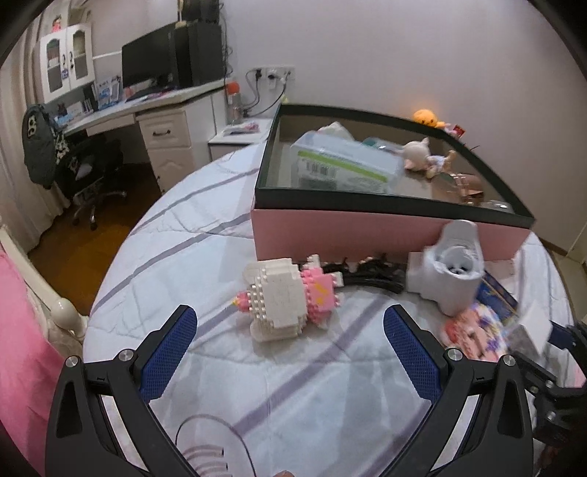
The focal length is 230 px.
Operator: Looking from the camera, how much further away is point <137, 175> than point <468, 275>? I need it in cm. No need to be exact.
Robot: 156
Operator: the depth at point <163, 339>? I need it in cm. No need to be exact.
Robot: 7
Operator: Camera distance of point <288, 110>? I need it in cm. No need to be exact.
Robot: 29
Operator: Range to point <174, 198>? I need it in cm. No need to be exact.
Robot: 21
